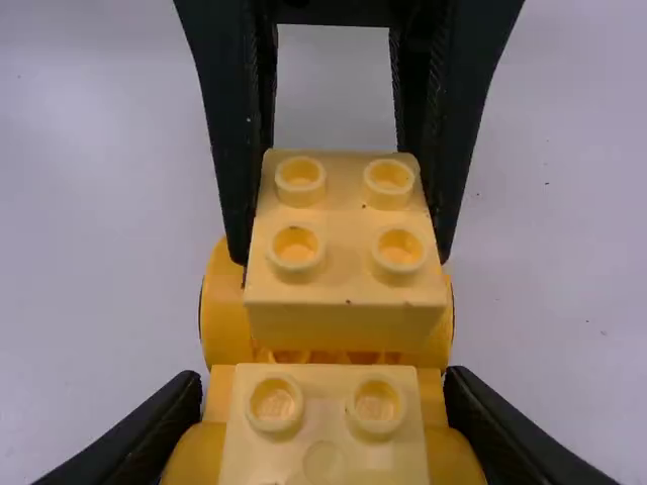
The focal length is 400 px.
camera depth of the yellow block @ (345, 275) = 6.4 cm
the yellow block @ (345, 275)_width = 3.1 cm
